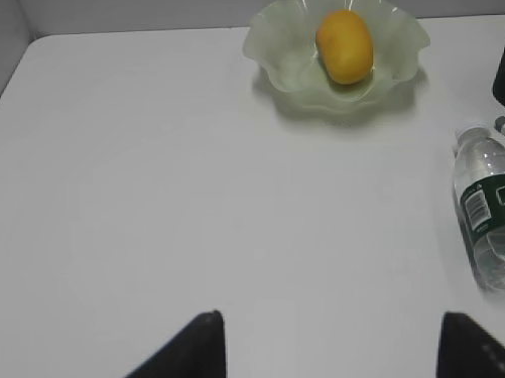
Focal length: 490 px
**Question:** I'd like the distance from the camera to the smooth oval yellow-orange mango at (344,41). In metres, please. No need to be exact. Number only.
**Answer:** 0.56

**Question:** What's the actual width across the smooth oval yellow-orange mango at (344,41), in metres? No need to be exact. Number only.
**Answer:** 0.06

